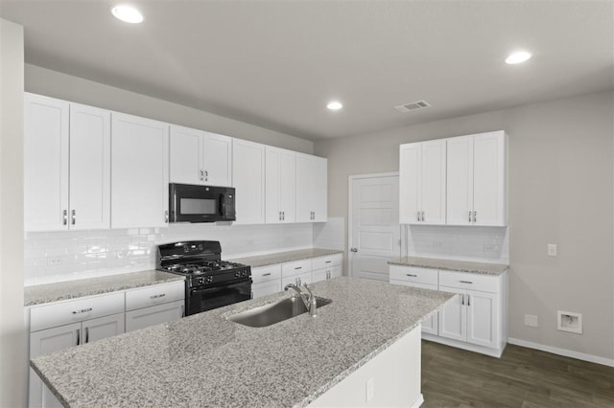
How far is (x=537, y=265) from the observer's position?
3.82 meters

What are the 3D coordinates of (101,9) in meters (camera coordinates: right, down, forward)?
(-1.20, -1.14, 2.06)

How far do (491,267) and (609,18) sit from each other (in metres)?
2.51

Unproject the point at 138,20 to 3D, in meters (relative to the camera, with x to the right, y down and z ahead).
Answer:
(-1.04, -1.14, 2.19)

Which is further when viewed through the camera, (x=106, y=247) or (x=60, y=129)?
(x=106, y=247)

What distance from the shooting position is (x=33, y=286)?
2.80 m

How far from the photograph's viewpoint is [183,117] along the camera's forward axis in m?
3.96

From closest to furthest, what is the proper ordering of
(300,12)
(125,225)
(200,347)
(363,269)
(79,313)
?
(200,347), (300,12), (79,313), (125,225), (363,269)

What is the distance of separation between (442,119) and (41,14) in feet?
13.3

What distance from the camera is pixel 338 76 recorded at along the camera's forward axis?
307 cm

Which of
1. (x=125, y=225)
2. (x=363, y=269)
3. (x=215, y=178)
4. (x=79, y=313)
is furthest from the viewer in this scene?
(x=363, y=269)

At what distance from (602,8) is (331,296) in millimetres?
2389

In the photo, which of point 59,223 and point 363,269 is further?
point 363,269

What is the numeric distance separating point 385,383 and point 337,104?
9.19ft

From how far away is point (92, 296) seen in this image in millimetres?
2648

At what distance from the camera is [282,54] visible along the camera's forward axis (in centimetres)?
265

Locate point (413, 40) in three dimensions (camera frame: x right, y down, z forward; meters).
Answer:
(0.73, -1.12, 2.43)

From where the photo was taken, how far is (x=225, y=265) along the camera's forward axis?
3.68 metres

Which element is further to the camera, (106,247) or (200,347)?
(106,247)

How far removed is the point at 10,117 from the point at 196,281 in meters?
1.82

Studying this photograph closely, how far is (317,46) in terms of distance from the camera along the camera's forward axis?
2.52m

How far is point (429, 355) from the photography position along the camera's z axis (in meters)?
3.67

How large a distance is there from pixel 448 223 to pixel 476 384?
1.71 metres
